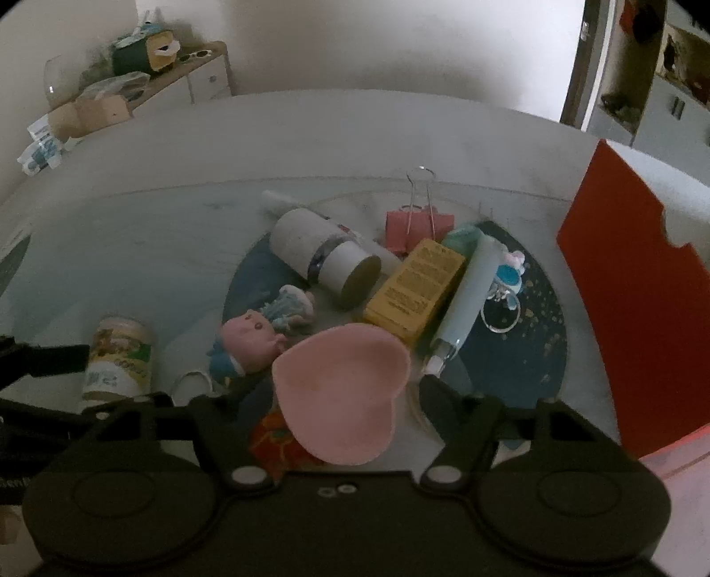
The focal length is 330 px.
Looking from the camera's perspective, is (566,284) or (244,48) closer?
(566,284)

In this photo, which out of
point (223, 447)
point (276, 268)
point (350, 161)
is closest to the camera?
point (223, 447)

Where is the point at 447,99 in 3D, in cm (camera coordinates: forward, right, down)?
(46.0, 16.3, -34.5)

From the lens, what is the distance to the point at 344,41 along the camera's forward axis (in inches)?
32.24

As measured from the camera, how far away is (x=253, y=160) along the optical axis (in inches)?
13.23

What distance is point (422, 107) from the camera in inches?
16.82

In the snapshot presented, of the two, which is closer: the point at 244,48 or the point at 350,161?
the point at 350,161

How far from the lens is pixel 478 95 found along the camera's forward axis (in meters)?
0.937

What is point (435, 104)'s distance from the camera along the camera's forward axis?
0.439 metres

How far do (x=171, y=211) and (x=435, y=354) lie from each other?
281mm

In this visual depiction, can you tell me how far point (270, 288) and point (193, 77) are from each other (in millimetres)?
855

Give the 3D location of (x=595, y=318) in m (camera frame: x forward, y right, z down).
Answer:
(0.189, 0.174, 0.009)

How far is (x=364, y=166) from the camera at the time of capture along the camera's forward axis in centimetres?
31.9

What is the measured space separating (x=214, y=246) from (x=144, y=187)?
17.9cm

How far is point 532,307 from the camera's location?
20.9cm

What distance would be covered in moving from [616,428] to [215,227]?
34.3 centimetres

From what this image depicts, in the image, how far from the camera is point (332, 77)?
927 mm

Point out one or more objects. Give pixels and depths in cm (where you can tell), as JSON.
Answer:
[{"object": "pink doll", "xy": [253, 337], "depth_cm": 16.5}, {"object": "round blue mat", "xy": [524, 355], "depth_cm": 18.7}, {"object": "pink heart-shaped dish", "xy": [342, 391]}, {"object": "red box", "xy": [635, 311], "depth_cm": 14.3}]
